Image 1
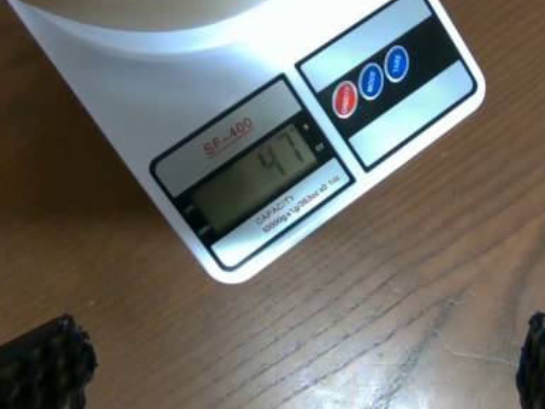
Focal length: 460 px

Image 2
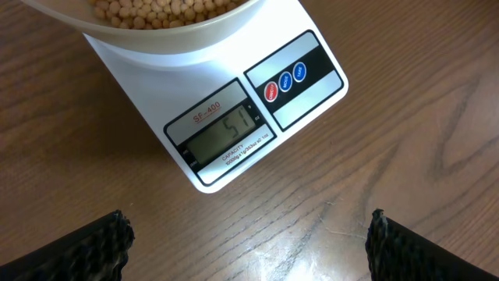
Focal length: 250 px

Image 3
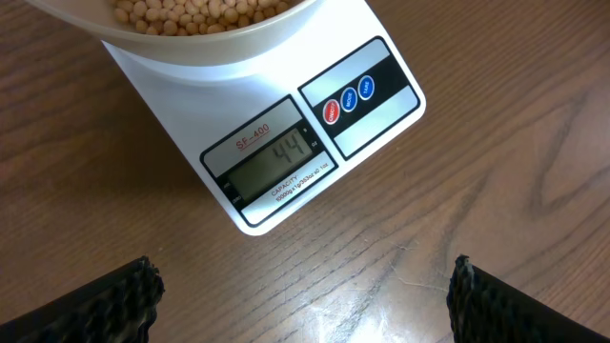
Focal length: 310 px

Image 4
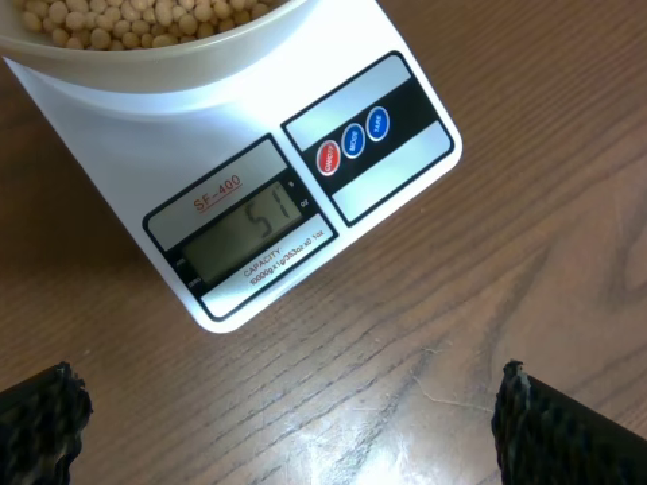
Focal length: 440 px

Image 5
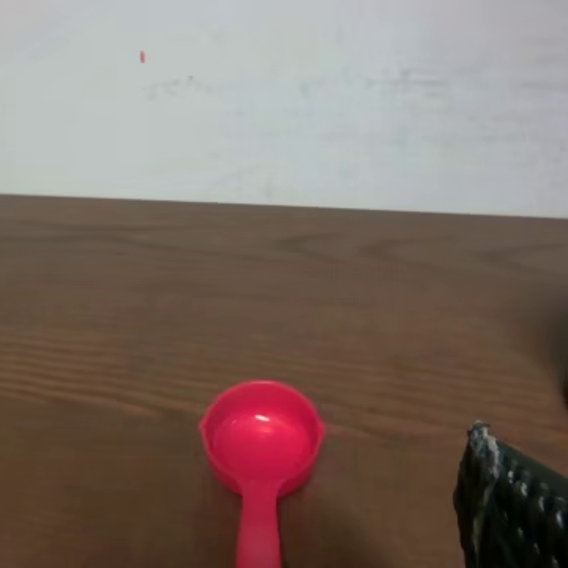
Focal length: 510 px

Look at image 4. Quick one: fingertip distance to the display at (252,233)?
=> 0.106 m
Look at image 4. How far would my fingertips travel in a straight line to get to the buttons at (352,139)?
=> 0.138 m
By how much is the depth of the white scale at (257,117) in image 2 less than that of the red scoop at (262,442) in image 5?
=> 0.092 m
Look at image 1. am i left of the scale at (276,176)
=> No
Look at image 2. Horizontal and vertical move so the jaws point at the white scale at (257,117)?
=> Right 0.006 m / up 0.001 m
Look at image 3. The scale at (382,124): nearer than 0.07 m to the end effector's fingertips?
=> No
